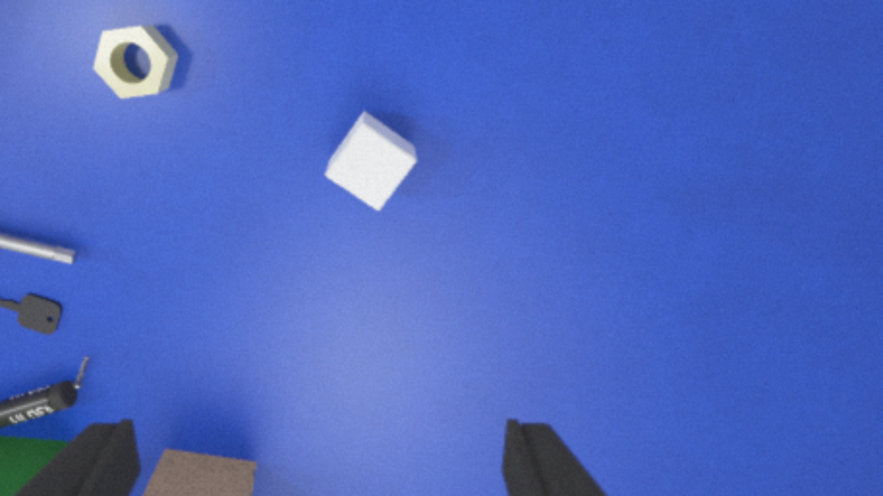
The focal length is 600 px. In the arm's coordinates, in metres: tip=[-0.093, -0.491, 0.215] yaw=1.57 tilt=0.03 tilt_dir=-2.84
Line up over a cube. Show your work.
Cube: at (371, 161)
Where the gripper would land: (357, 164)
Error right in the picture ≈ 0.007 m
Error up in the picture ≈ 0.001 m
Picture right, in the arm's axes = (cos(yaw), sin(yaw)) = (cos(1.57), sin(1.57)) = (0.001, 1.000)
Picture up, in the arm's axes = (-sin(yaw), cos(yaw)) = (-1.000, 0.001)
Move = error right * picture right + error up * picture up = 0.007 * (0.001, 1.000) + 0.001 * (-1.000, 0.001) = (-0.001, 0.007) m
Target = tip + move = (-0.093, -0.491) + (-0.001, 0.007) = (-0.094, -0.484) m
Length of the move = sqrt((-0.001)^2 + 0.007^2) = 0.007 m
Lined up before moving (within 0.02 m)? 0.007 < 0.02, so yes
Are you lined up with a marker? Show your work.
Marker: at (20, 408)
Where the gripper would land: (357, 164)
Error right in the picture ≈ -0.204 m
Error up in the picture ≈ -0.156 m
Picture right, in the arm's axes = (cos(yaw), sin(yaw)) = (cos(1.57), sin(1.57)) = (0.001, 1.000)
Picture up, in the arm's axes = (-sin(yaw), cos(yaw)) = (-1.000, 0.001)
Move = error right * picture right + error up * picture up = -0.204 * (0.001, 1.000) + (-0.156) * (-1.000, 0.001) = (0.156, -0.204) m
Target = tip + move = (-0.093, -0.491) + (0.156, -0.204) = (0.063, -0.695) m
Length of the move = sqrt(0.156^2 + (-0.204)^2) = 0.257 m
Lined up (within 0.02 m)? 0.257 >= 0.02, so no
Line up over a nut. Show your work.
Nut: at (116, 64)
Where the gripper would land: (357, 164)
Error right in the picture ≈ -0.121 m
Error up in the picture ≈ 0.045 m
Picture right, in the arm's axes = (cos(yaw), sin(yaw)) = (cos(1.57), sin(1.57)) = (0.001, 1.000)
Picture up, in the arm's axes = (-sin(yaw), cos(yaw)) = (-1.000, 0.001)
Move = error right * picture right + error up * picture up = -0.121 * (0.001, 1.000) + 0.045 * (-1.000, 0.001) = (-0.045, -0.121) m
Target = tip + move = (-0.093, -0.491) + (-0.045, -0.121) = (-0.138, -0.612) m
Length of the move = sqrt((-0.045)^2 + (-0.121)^2) = 0.129 m
Lined up before moving (within 0.02 m)? 0.129 >= 0.02, so no
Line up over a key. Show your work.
Key: at (28, 309)
Where the gripper would land: (357, 164)
Error right in the picture ≈ -0.195 m
Error up in the picture ≈ -0.096 m
Picture right, in the arm's axes = (cos(yaw), sin(yaw)) = (cos(1.57), sin(1.57)) = (0.001, 1.000)
Picture up, in the arm's axes = (-sin(yaw), cos(yaw)) = (-1.000, 0.001)
Move = error right * picture right + error up * picture up = -0.195 * (0.001, 1.000) + (-0.096) * (-1.000, 0.001) = (0.096, -0.195) m
Target = tip + move = (-0.093, -0.491) + (0.096, -0.195) = (0.003, -0.686) m
Length of the move = sqrt(0.096^2 + (-0.195)^2) = 0.217 m
Lined up before moving (within 0.02 m)? 0.217 >= 0.02, so no
